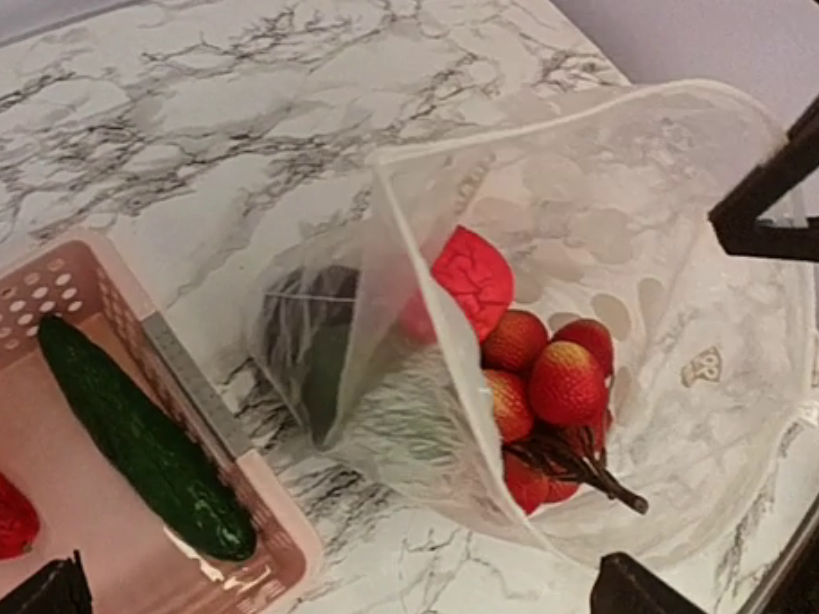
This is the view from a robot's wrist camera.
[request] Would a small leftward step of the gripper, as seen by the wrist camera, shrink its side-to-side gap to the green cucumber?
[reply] Yes.
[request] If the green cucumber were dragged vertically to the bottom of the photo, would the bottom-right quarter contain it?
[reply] No.
